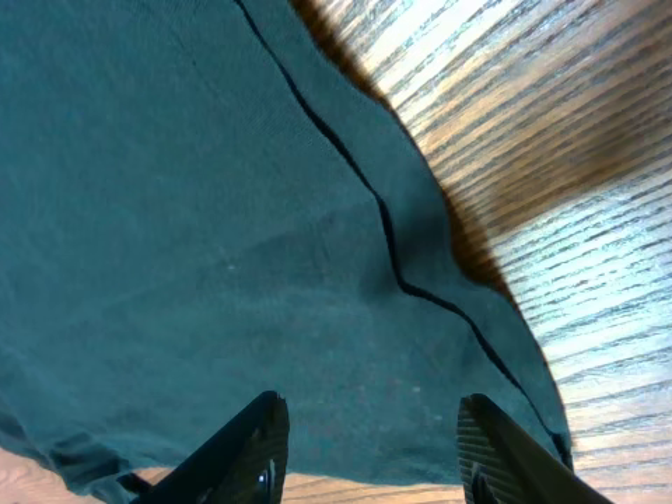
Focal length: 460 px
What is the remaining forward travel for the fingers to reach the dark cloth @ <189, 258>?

0.074m

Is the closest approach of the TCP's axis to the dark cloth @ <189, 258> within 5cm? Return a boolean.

False

